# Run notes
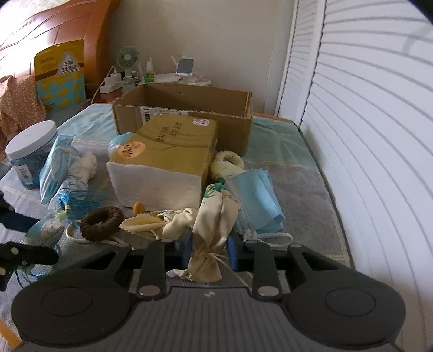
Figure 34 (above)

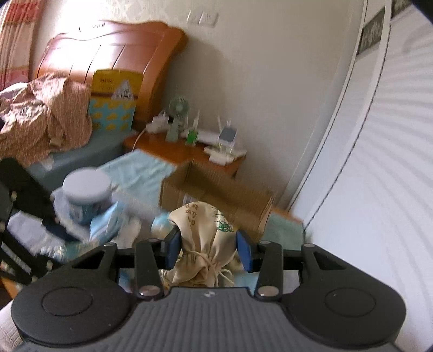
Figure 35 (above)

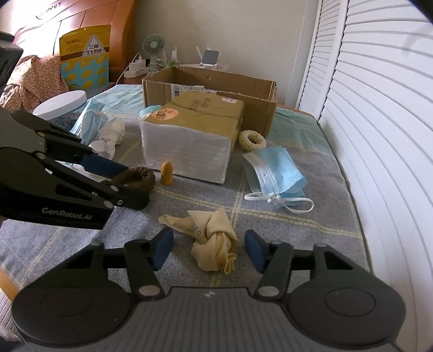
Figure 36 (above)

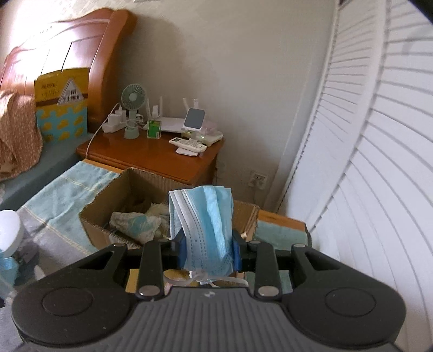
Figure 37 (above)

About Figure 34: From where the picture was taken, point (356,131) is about 8.3 in away.
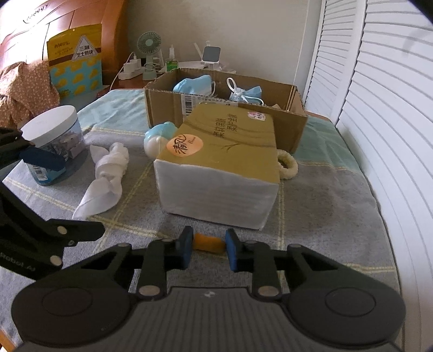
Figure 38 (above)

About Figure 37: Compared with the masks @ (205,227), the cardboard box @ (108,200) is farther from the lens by 6.4 in.
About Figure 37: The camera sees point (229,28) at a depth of 25.1 in.
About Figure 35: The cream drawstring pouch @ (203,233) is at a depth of 5.1 in.
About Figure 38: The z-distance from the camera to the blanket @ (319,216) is 7.2 in.
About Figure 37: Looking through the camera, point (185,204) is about 5.2 in away.
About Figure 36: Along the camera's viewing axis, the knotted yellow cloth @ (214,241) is 5.4 in out.
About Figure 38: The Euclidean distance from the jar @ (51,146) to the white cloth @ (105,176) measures 3.5 in.
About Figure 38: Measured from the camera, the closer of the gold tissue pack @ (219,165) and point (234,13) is the gold tissue pack @ (219,165).
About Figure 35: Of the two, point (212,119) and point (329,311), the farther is point (212,119).
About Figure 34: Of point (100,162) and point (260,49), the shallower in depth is point (100,162).
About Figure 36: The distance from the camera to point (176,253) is 6.0 in.
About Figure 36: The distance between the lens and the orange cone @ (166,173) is 8.0 in.
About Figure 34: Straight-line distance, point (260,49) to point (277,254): 38.4 in.
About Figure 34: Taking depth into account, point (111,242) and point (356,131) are 12.6 in apart.
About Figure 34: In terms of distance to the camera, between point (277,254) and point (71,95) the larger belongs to point (71,95).
